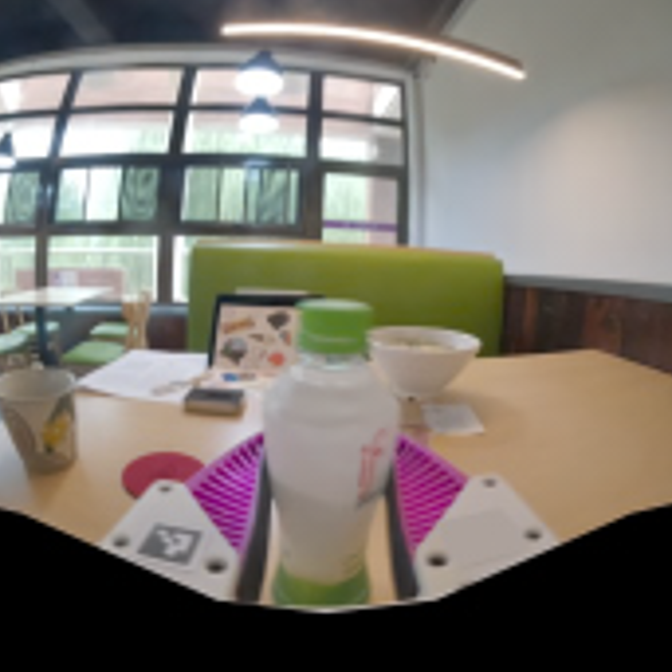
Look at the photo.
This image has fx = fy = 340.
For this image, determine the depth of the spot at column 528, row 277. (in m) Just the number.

1.21

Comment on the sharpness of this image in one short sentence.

The image is rather soft and blurry, with little fine detail.

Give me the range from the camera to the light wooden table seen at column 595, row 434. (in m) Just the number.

0.35

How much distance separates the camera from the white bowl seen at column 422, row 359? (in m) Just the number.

0.47

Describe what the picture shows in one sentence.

A gripper with purple ribbed fingers is around a bottle with a green cap at a wooden table that also holds a cup, a white bowl and a sticker-covered laptop, with a green bench seat and large windows behind.

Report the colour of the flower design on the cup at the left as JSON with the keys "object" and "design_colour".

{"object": "cup", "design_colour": "yellow"}

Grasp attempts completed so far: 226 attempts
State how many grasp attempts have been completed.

226 attempts

